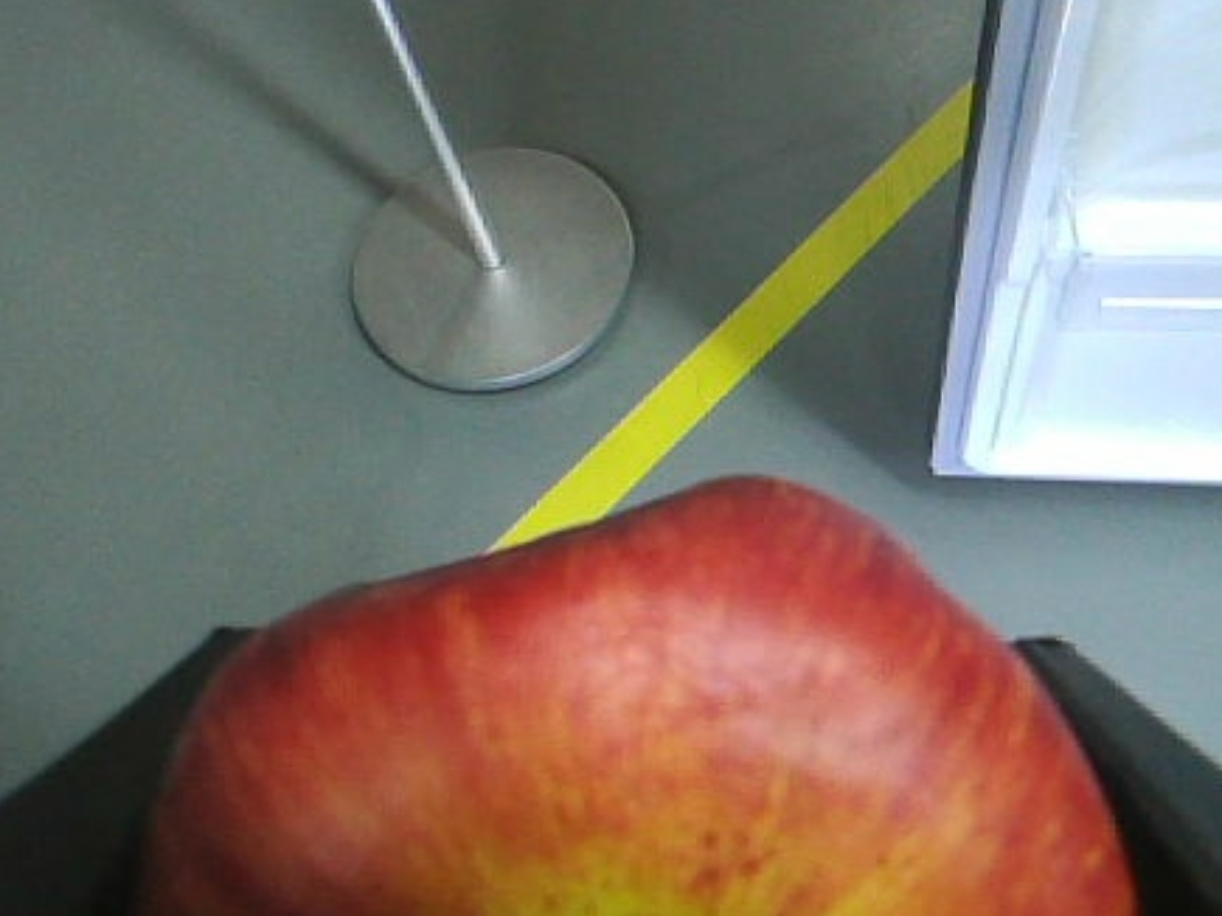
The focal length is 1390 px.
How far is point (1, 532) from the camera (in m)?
1.260
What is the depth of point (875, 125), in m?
1.394
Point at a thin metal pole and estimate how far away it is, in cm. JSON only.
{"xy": [400, 37], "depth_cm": 108.3}
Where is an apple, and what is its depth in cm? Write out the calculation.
Pixel: (661, 805)
Edge pixels: (161, 792), (1099, 792)
Apparent size = 1099 − 161 = 938 px
Physical size ≈ 5.9 cm
Depth = focal length × physical size ÷ apparent size = 1390 × 5.9 ÷ 938 = 8.7 cm
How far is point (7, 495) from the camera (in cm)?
127.8
